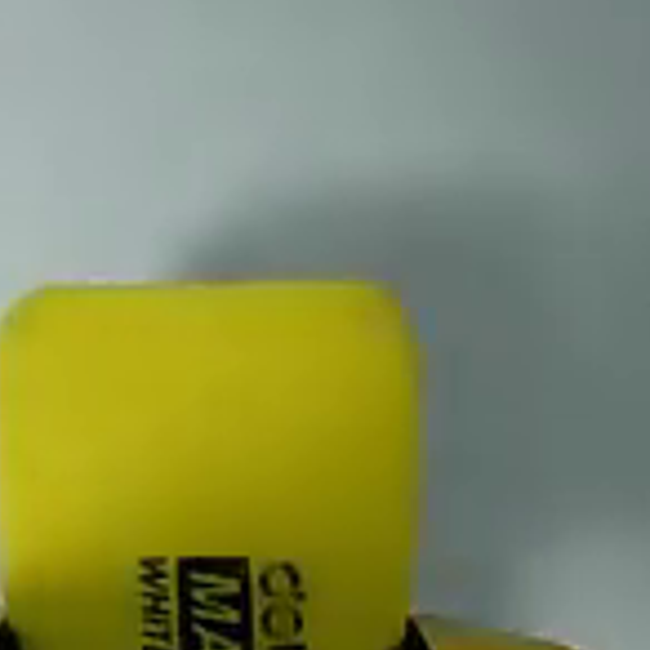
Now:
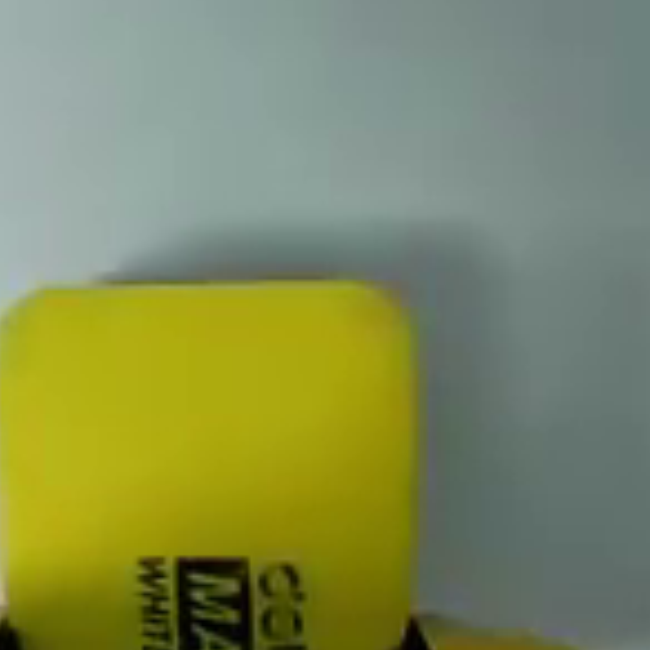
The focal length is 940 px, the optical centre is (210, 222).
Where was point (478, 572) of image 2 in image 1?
[465, 583]
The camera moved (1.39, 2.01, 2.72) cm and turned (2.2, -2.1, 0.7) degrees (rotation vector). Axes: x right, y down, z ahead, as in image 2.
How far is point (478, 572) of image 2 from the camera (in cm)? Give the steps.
Same point in image 1: (465, 583)
Lens distortion: too large to triangulate
Depth by eye ~ 12.5 cm
